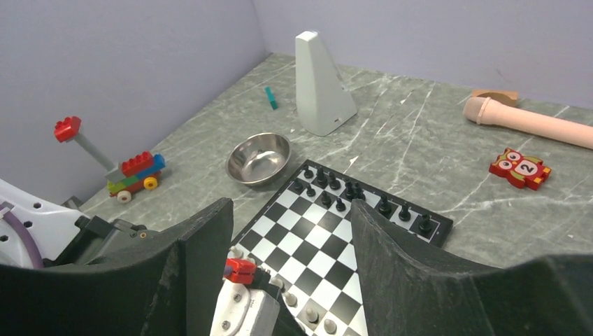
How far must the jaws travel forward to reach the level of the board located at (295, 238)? 5.7 in
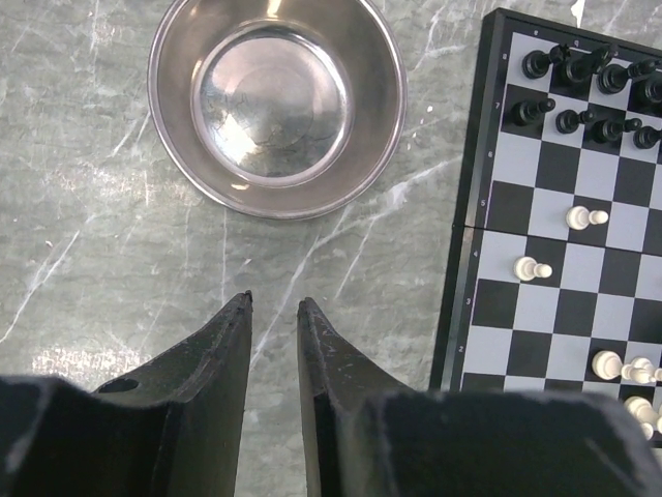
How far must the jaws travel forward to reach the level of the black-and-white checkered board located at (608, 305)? 3.5 in
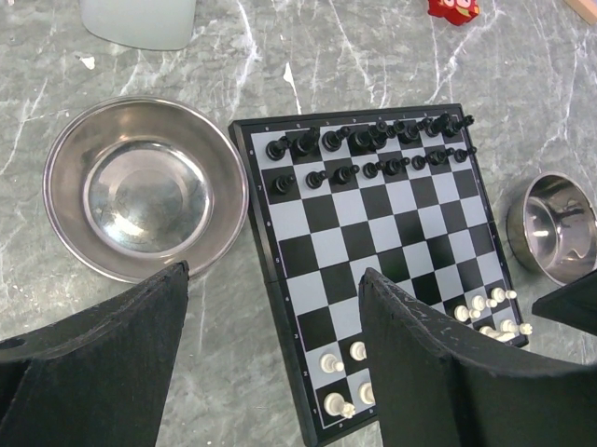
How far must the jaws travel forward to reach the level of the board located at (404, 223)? 6.9 in
